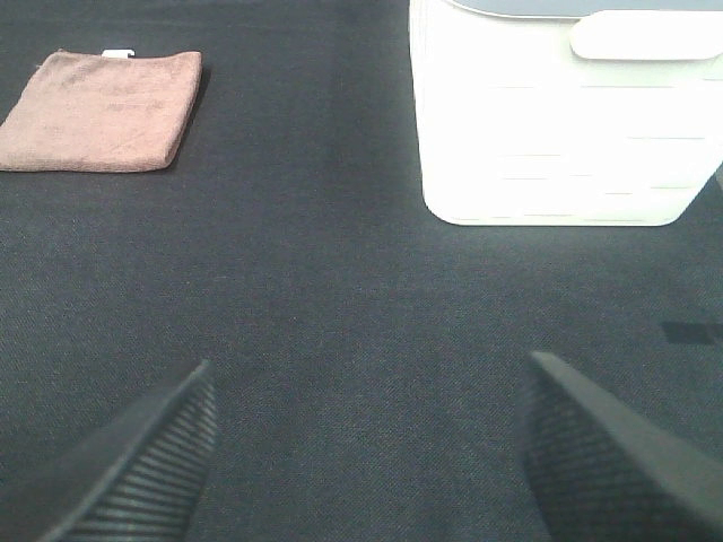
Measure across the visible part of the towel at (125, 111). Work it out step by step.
Real size: about 16.9 cm
Endpoints: (12, 110), (189, 113)
Size in the image = sqrt((189 - 12)^2 + (113 - 110)^2) = 177 px
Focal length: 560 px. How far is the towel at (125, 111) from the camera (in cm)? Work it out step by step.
Distance = focal length * real size / size in the image = 560 * 16.9 / 177 = 53.5 cm
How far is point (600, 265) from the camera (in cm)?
44.7
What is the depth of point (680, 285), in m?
0.437
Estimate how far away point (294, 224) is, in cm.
46.9
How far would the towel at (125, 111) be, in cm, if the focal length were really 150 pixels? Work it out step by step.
Distance = focal length * real size / size in the image = 150 * 16.9 / 177 = 14.3 cm
